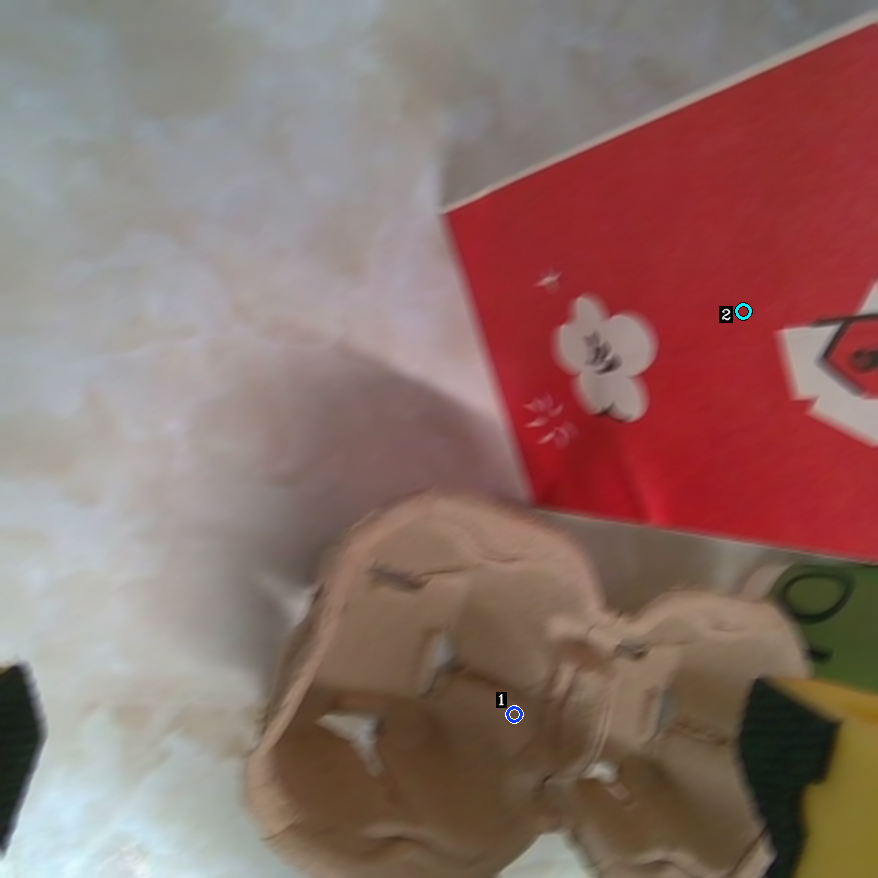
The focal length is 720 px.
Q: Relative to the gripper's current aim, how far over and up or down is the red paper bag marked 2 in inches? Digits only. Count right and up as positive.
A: (+3.1, +1.1)
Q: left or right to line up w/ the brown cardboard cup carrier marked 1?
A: right
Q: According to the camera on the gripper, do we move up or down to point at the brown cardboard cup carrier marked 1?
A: down
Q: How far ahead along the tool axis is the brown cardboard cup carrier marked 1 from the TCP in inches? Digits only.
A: 3.7
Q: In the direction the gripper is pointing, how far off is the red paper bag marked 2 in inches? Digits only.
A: 3.4
